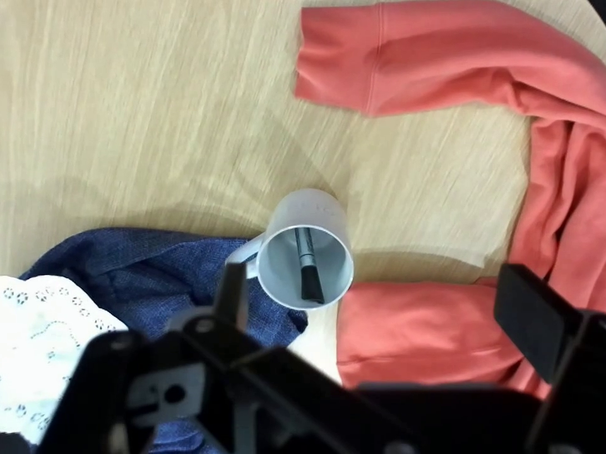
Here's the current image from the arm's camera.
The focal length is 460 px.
Which is farther away in this picture, the spot at pixel <304, 303> or the spot at pixel <420, 408>? Return JSON.
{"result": "spot at pixel <304, 303>"}

Which one's further back, the marker seen at <308, 268> or the spot at pixel <441, 246>? Return JSON.
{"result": "spot at pixel <441, 246>"}

Please compute the straight-line distance between the marker seen at <308, 268> and the spot at pixel <441, 246>. In m, please. Round it. Return JSON.
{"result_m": 0.18}

Quick sanity check: the spot at pixel <444, 65> more than 1m out from the camera? Return JSON.
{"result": false}

Out of the spot at pixel <250, 86> and the spot at pixel <202, 286>, which one is the farther away? Return JSON.
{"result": "spot at pixel <202, 286>"}

Based on this photo, what's the distance between the spot at pixel <420, 408> and the spot at pixel <202, 286>? In m, please. Round it. Return JSON.
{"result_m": 0.49}

Is the separation between the spot at pixel <61, 119> and the camera under 0.2m? Return JSON.
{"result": false}

what is distance between the spot at pixel <61, 119> and the spot at pixel <444, 65>
In m, please. Round it. Return JSON.
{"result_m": 0.40}

